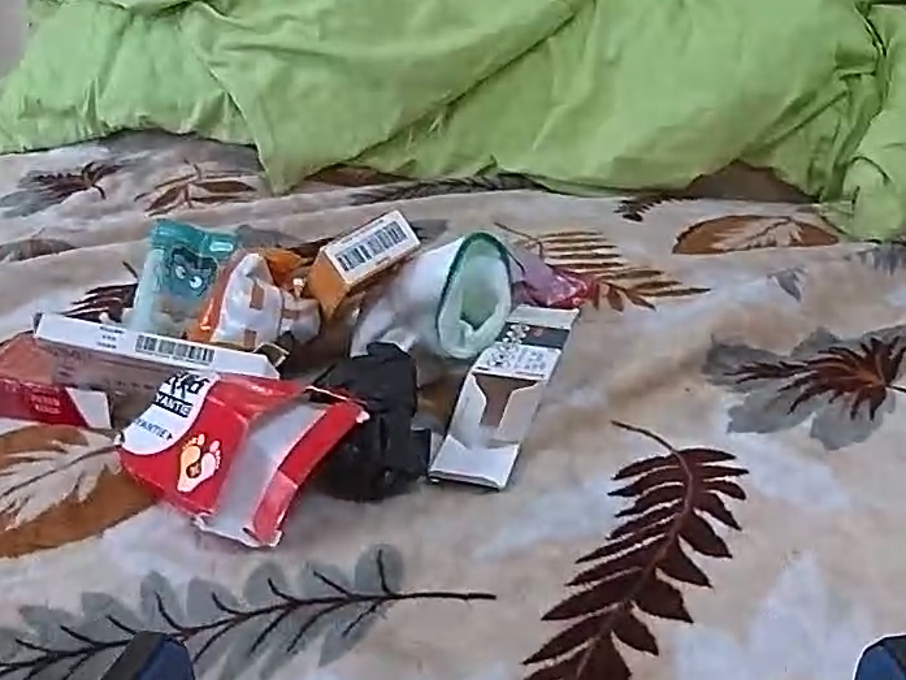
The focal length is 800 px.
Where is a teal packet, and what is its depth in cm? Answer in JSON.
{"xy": [177, 276], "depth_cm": 40.6}
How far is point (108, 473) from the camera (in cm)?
31.9
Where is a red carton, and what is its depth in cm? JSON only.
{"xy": [34, 393], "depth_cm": 34.2}
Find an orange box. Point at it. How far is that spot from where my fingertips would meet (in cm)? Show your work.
Where the fingertips would meet: at (532, 626), depth: about 12.9 cm
Orange box: at (365, 259), depth: about 36.2 cm
Forward = object depth - fingertip depth = 36.2 - 12.9 = 23.3 cm
Right of the fingertips: about -7.5 cm
Down from the fingertips: about -10.5 cm
Straight-line distance = sqrt(forward^2 + right^2 + down^2) = sqrt(23.3^2 + (-7.5)^2 + (-10.5)^2) = 26.6 cm
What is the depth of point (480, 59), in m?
0.697
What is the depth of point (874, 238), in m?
0.640
